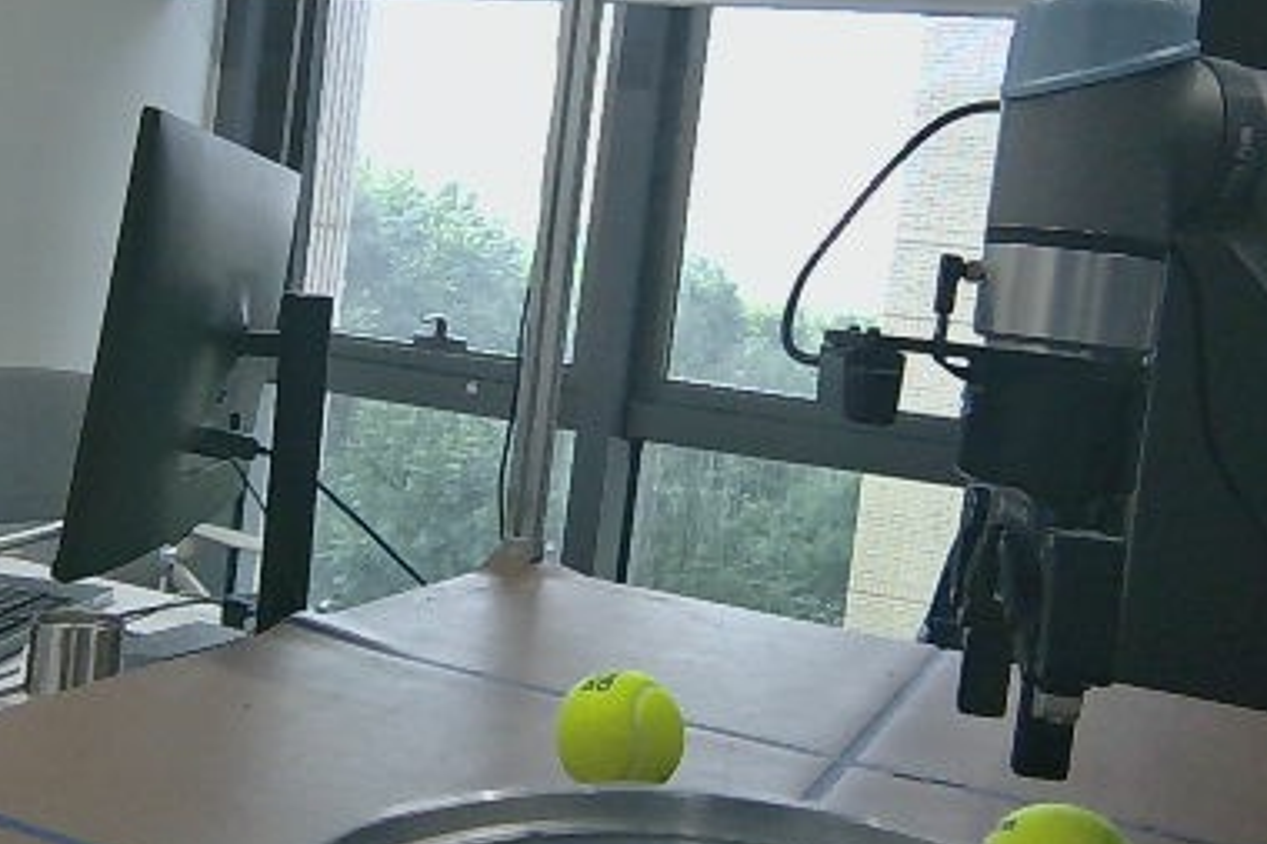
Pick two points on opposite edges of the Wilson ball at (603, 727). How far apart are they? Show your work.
Real size ≈ 6.3 cm
Edge pixels: (558, 727), (681, 727)
Size in pixels = 681 − 558 = 123 px
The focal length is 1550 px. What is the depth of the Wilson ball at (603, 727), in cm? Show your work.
Depth = focal length × real size / size in pixels = 1550 × 6.3 / 123 = 79.4 cm
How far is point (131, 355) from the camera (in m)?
1.031
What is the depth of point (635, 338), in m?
2.936
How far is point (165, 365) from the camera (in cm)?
110.7
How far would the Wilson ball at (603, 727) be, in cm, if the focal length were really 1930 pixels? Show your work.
Depth = focal length × real size / size in pixels = 1930 × 6.3 / 123 = 98.9 cm
